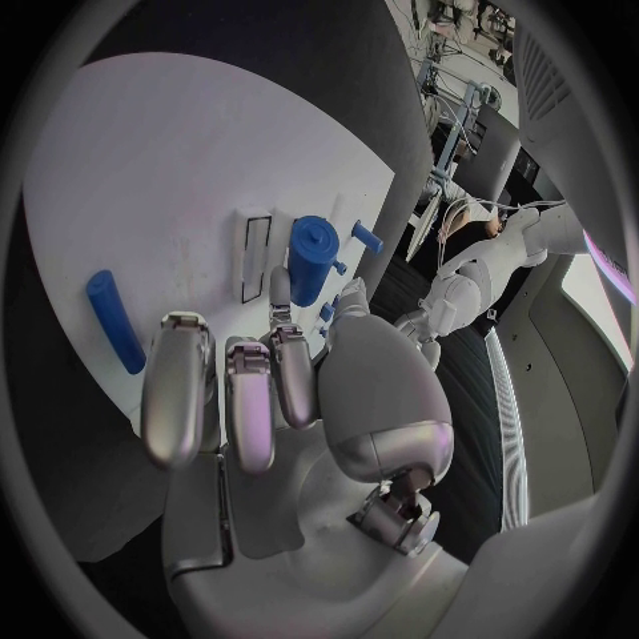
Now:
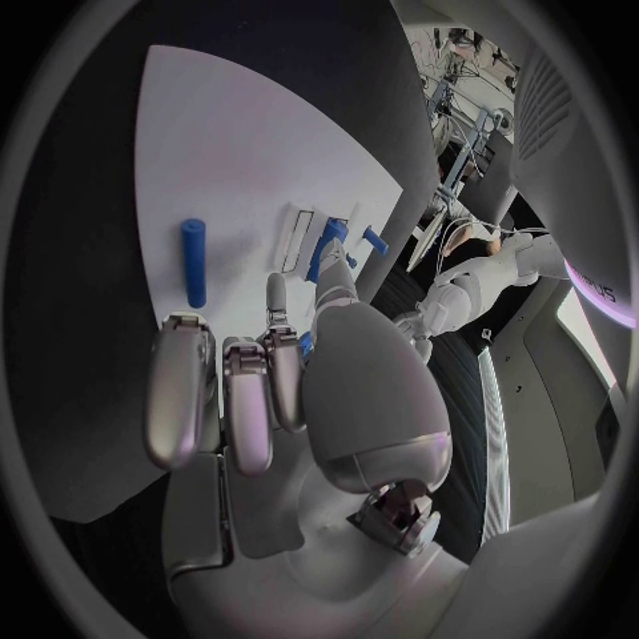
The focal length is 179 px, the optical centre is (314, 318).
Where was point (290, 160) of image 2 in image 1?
[224, 153]
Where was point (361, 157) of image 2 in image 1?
[335, 135]
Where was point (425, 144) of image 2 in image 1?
[416, 118]
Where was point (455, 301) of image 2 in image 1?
[464, 294]
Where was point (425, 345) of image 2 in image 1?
[432, 348]
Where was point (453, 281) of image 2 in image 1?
[459, 271]
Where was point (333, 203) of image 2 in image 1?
[302, 200]
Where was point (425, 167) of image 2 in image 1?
[417, 146]
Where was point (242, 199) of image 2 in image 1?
[162, 224]
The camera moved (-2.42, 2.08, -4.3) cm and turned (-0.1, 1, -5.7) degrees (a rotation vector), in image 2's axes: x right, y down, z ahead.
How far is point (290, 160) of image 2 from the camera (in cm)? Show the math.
In image 1: (224, 153)
Lens distortion: too large to triangulate
Estimated depth ≈ 11.5 cm
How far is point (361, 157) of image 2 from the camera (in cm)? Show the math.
In image 1: (335, 135)
Lens distortion: too large to triangulate
Estimated depth ≈ 16.6 cm
